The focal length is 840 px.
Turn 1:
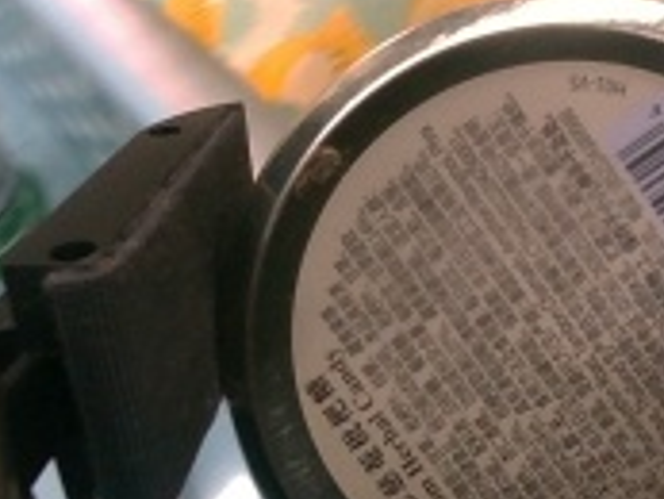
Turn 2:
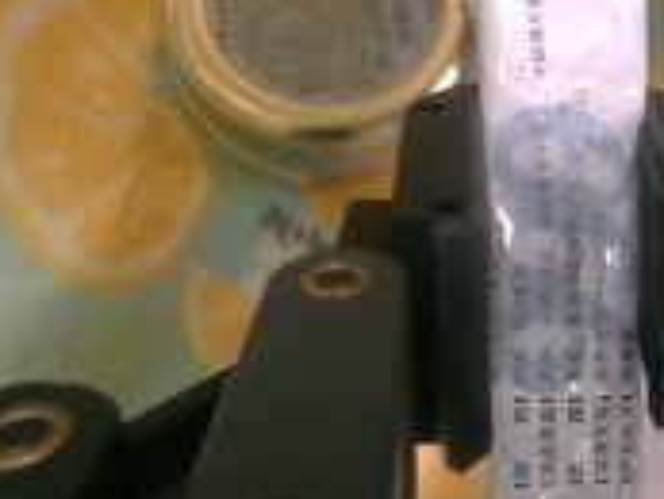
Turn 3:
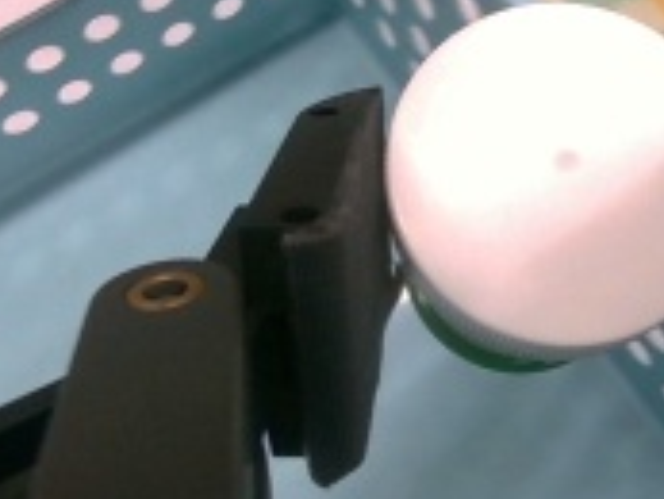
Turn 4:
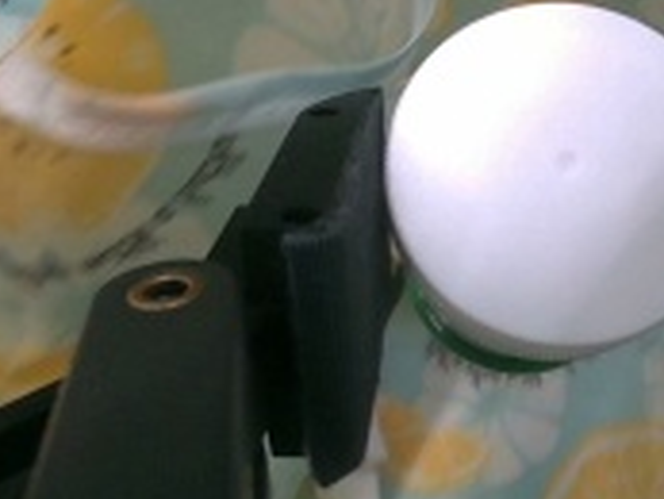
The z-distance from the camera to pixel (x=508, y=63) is 3.4 in.
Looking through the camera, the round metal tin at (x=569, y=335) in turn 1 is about 2.8 in away.
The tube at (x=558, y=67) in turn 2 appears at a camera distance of 3.2 in.
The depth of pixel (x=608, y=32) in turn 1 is 2.7 in.
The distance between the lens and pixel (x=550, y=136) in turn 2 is 3.2 in.
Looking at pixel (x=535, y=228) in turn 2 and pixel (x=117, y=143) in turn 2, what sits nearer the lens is pixel (x=535, y=228) in turn 2.
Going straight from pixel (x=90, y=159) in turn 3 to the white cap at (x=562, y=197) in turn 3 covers 7.3 in.
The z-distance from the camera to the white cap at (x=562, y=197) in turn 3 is 3.2 in.
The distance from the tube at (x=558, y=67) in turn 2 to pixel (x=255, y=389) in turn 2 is 1.7 in.
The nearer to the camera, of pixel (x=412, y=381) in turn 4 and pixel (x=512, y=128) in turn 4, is pixel (x=512, y=128) in turn 4.
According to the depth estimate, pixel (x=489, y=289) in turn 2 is 3.2 in from the camera.
